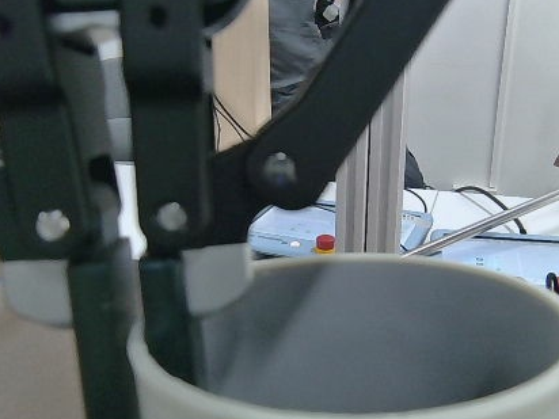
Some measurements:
The estimated depth of pixel (56, 338) from the camera is 58 centimeters.
Out of pixel (535, 109) and pixel (31, 373), the one further from the camera is pixel (535, 109).
The Euclidean distance from pixel (56, 338) to pixel (31, 373) measures 6 centimeters.
Behind pixel (343, 141), at a greater camera distance, sits pixel (540, 52), by 217 centimeters.
Seen from the camera, pixel (487, 82) lies at a depth of 236 centimeters.
From the viewpoint of this photo, pixel (196, 374) is 12 centimeters away.
